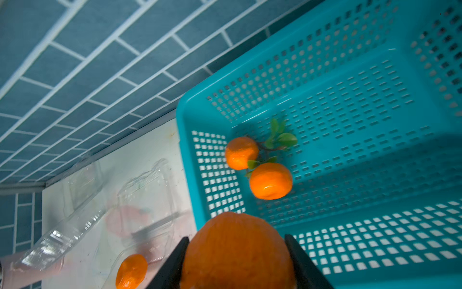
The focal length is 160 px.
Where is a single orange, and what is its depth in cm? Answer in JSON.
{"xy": [238, 250], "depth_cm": 6.6}
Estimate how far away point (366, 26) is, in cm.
21.2
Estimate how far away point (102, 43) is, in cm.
23.7
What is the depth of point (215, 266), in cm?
6.3
